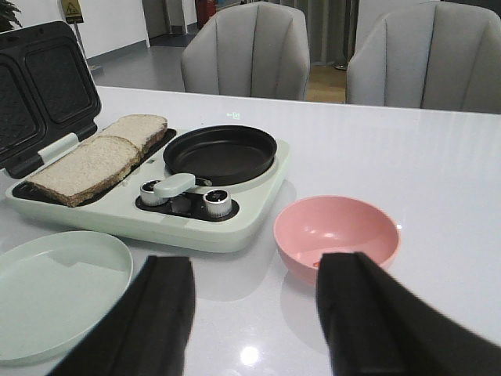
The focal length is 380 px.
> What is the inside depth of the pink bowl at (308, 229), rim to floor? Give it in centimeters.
4.8
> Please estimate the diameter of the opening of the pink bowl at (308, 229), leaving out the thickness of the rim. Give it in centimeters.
12.1
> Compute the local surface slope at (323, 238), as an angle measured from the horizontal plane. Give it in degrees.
40
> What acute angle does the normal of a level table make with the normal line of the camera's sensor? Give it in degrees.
58
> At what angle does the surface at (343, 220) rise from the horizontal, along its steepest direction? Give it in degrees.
53
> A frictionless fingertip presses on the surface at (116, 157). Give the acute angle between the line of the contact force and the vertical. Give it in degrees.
7
